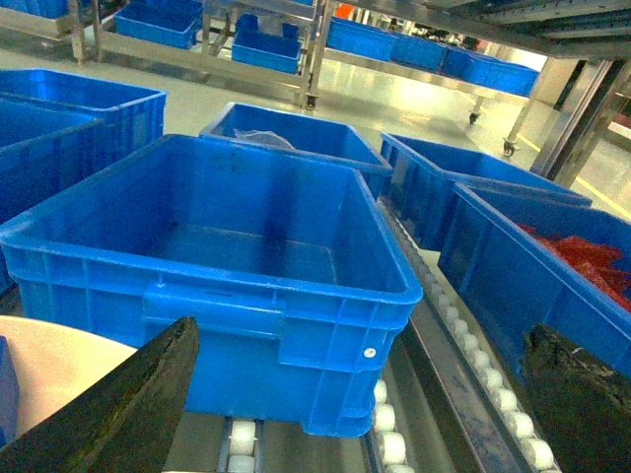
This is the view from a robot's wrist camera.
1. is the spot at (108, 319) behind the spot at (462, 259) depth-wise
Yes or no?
No
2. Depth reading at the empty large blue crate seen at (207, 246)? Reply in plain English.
The camera is 66 cm from the empty large blue crate seen at (207, 246).
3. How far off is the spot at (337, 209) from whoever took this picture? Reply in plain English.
About 71 cm from the camera.
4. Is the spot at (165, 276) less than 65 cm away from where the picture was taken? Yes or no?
Yes
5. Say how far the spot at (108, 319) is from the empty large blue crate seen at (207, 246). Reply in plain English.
~36 cm
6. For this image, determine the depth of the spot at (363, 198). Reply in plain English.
I'd estimate 56 cm.
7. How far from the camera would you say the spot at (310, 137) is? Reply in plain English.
Somewhere near 108 cm.
